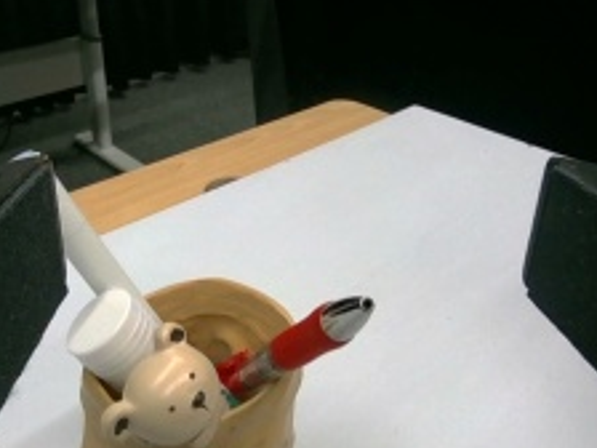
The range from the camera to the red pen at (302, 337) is 15.7 cm.
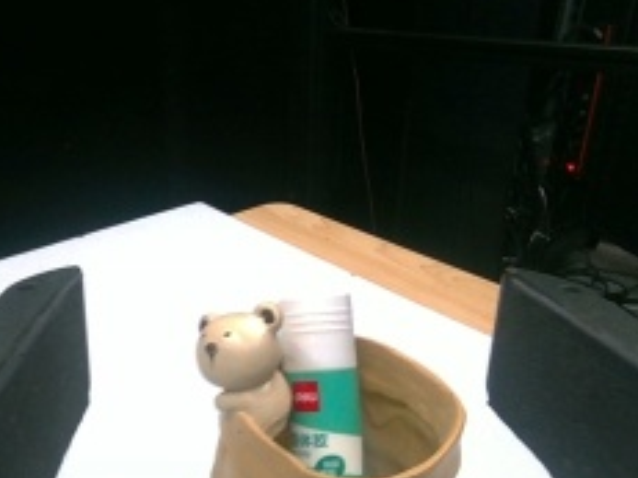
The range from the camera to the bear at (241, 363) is 18.0 cm.
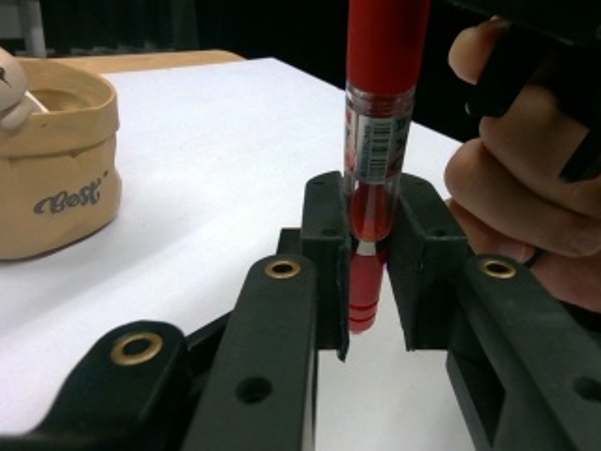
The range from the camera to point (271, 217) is 29.6 cm.
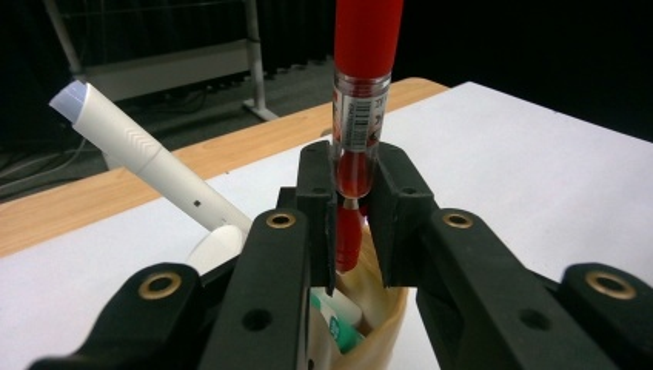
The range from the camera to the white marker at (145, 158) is 10.2 cm.
